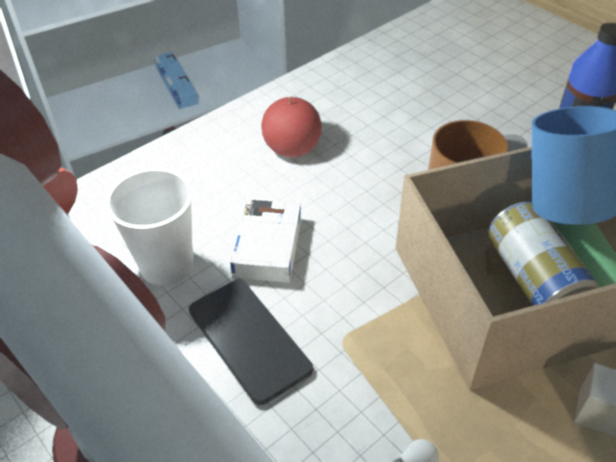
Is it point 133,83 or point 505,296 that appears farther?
point 133,83

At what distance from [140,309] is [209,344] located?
1.153ft

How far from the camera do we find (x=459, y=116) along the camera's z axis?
0.99 m

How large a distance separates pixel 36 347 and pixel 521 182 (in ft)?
1.95

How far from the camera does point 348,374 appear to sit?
0.70 metres

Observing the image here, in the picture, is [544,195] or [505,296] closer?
[544,195]

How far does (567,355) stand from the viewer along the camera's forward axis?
700 mm

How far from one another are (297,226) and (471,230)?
212 mm

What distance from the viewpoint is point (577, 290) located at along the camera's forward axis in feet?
2.20

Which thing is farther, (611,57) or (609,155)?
(611,57)

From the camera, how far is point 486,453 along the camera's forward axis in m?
0.64

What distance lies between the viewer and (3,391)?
69.8cm

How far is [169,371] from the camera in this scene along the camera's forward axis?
1.201ft

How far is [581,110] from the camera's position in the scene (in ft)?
2.35

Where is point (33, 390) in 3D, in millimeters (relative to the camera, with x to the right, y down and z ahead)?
(-187, 109, 464)

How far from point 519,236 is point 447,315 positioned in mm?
115

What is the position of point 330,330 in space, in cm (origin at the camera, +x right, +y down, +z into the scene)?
(2.5, 10.9, 74.2)

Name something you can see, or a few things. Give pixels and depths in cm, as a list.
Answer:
- mug (575, 165): 66.0 cm
- can (538, 255): 69.7 cm
